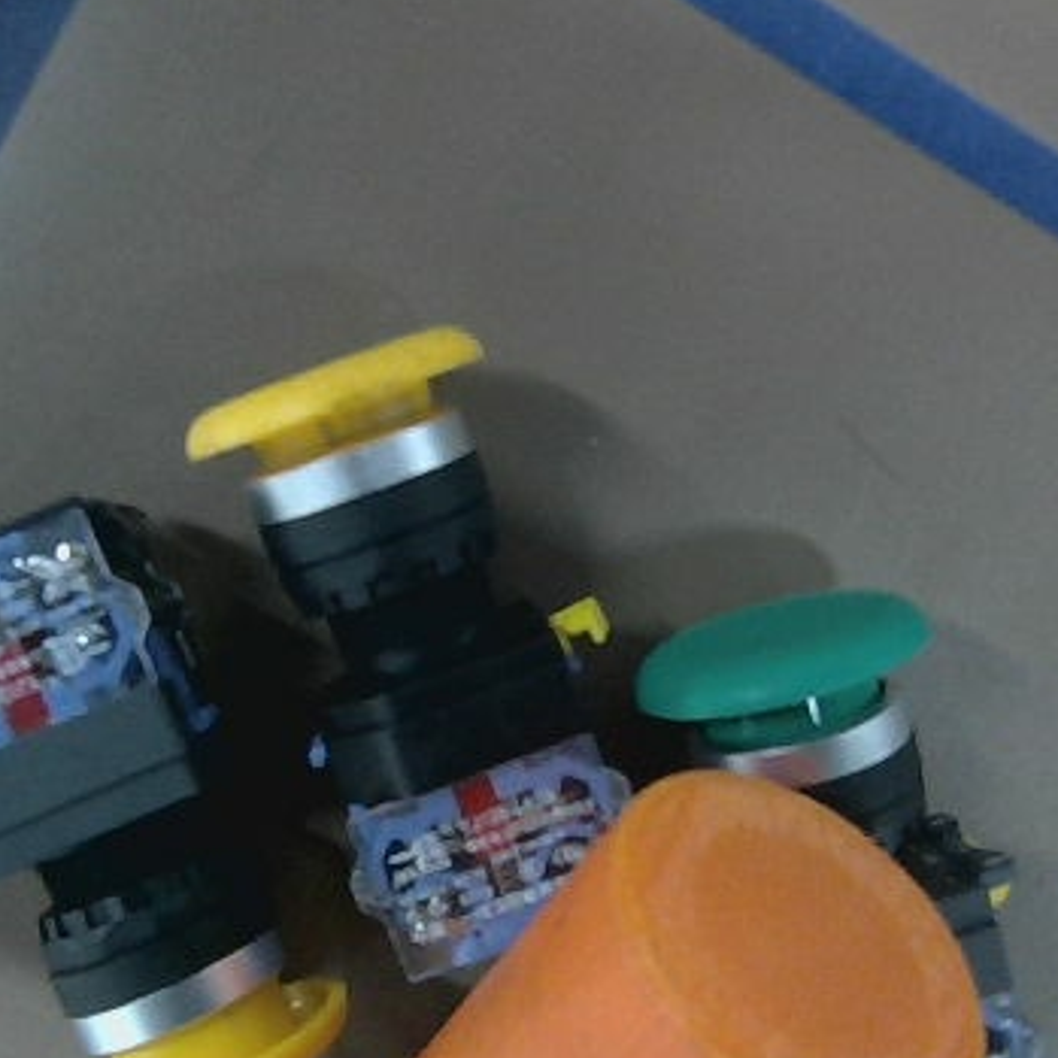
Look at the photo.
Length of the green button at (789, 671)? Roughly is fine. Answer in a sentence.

The longest visible dimension of the green button at (789, 671) is 36 mm.

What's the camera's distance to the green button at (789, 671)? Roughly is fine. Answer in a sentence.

The green button at (789, 671) lies at roughly 172 mm from the camera.

